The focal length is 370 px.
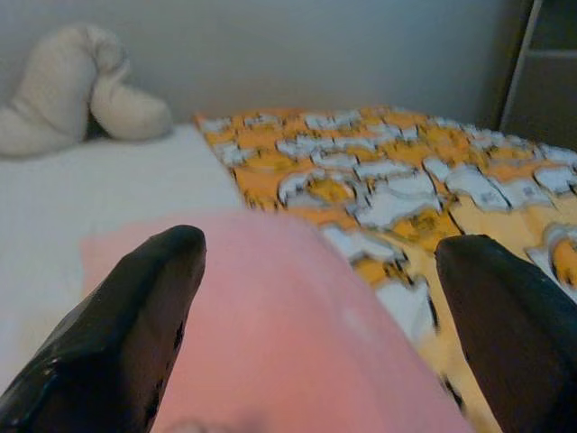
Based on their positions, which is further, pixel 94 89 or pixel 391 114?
pixel 391 114

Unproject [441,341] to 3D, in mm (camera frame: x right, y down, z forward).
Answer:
(129, 108, 320)

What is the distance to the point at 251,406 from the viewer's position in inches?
6.80

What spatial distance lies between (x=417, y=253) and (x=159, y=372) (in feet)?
1.503

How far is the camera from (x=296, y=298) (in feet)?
0.786

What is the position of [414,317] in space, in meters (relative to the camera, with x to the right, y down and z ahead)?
(0.119, 0.099, 0.362)

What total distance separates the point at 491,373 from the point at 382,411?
122 millimetres

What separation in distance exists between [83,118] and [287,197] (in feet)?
2.122

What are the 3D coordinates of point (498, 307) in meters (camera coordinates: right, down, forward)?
(0.042, 0.018, 0.075)

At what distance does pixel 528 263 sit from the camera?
8.1 centimetres

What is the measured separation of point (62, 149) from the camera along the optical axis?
92.7 cm

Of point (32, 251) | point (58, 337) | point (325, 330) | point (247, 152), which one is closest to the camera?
point (58, 337)

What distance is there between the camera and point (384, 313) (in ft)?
0.857

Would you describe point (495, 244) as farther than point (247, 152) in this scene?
No

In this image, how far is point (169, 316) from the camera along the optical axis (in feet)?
0.257

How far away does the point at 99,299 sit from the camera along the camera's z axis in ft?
0.213

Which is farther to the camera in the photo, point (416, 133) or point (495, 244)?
point (416, 133)

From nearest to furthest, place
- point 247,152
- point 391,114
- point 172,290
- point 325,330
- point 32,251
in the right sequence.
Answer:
point 172,290
point 325,330
point 32,251
point 247,152
point 391,114

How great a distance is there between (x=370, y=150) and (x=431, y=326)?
622mm

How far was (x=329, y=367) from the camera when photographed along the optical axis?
0.646ft

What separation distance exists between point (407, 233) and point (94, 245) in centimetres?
40.4

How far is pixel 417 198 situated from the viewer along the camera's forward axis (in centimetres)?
64.8

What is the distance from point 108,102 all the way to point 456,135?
917mm
